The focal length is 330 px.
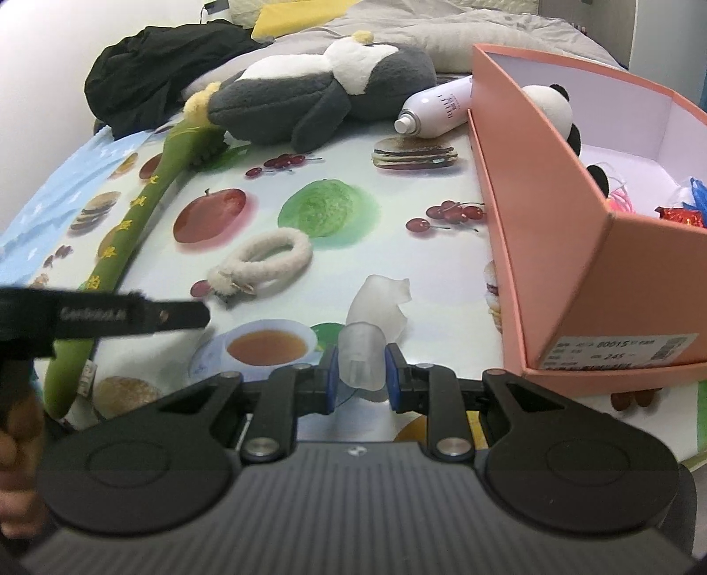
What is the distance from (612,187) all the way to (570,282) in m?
0.290

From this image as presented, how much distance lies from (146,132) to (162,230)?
1.468 feet

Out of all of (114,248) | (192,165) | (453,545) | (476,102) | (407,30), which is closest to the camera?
(453,545)

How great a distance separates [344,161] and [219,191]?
145mm

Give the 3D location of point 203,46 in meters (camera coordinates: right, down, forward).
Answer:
(-0.393, -0.574, 0.613)

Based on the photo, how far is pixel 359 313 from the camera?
0.520 feet

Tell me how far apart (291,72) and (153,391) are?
14.04 inches

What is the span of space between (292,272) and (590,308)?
0.624 ft

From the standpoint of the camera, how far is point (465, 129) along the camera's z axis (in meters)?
0.388

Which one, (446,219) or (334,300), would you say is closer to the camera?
(334,300)

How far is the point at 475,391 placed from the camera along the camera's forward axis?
0.283 feet

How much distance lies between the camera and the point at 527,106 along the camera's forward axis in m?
0.137

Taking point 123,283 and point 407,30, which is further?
point 407,30

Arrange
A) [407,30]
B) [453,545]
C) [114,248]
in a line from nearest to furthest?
1. [453,545]
2. [114,248]
3. [407,30]

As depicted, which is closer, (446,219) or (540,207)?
(540,207)

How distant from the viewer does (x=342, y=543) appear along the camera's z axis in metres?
0.034

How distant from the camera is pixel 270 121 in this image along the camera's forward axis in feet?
1.103

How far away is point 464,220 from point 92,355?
0.338m

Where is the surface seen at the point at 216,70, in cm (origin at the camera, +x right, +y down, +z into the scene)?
(-33.2, -47.1, 60.3)

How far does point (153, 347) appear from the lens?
0.673 ft

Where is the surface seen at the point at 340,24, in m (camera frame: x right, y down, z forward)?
(-0.055, -0.748, 0.775)

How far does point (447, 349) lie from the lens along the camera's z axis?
0.608 ft

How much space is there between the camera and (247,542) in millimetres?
32
